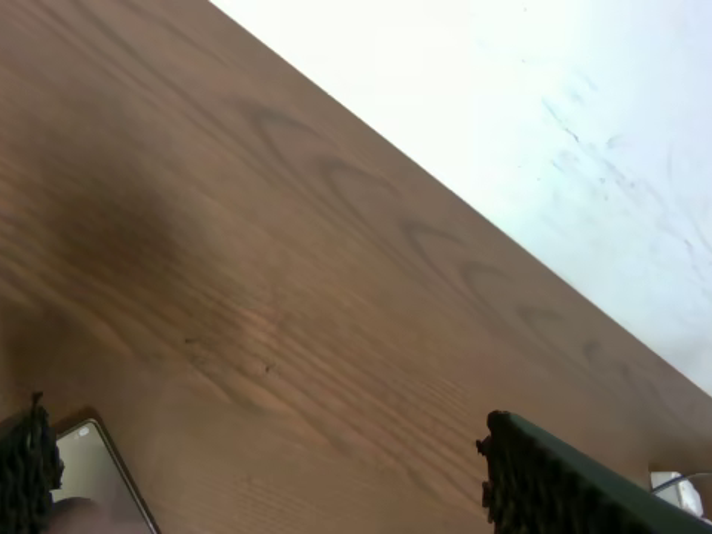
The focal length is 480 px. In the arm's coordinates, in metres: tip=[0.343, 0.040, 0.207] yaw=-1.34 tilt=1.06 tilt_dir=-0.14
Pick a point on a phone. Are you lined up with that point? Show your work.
Phone: pixel (97, 494)
Spot straight below the gripper: (57, 489)
Error right in the picture ≈ 0.018 m
Error up in the picture ≈ -0.001 m
Picture right, in the arm's axes = (cos(yaw), sin(yaw)) = (cos(-1.34), sin(-1.34)) = (0.229, -0.973)
Picture up, in the arm's axes = (-sin(yaw), cos(yaw)) = (0.973, 0.229)
Move = error right × picture right + error up × picture up = 0.018 × (0.229, -0.973) + (-0.001) × (0.973, 0.229) = (0.003, -0.018) m
Goal = tip + move = (0.343, 0.040) + (0.003, -0.018) = (0.346, 0.022) m
Length of the move = √(0.003² + (-0.018)²) = 0.018 m
Lined up (within 0.02 m)? 0.018 < 0.02, so yes
